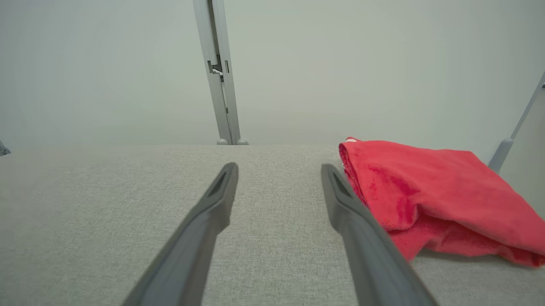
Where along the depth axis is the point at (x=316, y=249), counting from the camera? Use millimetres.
Seen from the camera, the point at (x=316, y=249) lies at a depth of 219 millimetres.

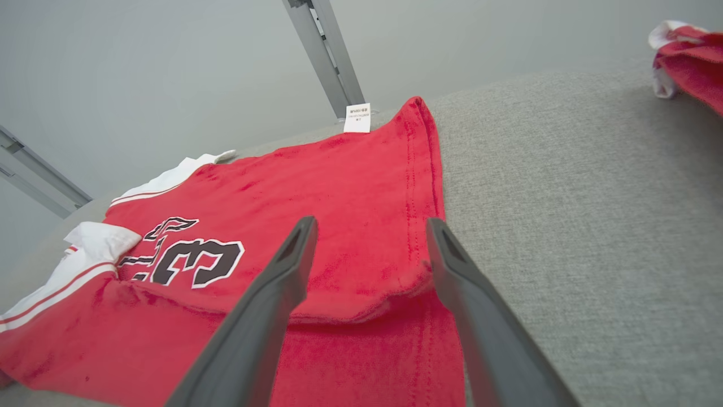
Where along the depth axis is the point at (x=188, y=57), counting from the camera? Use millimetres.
Seen from the camera, the point at (x=188, y=57) lies at a depth of 585 millimetres.

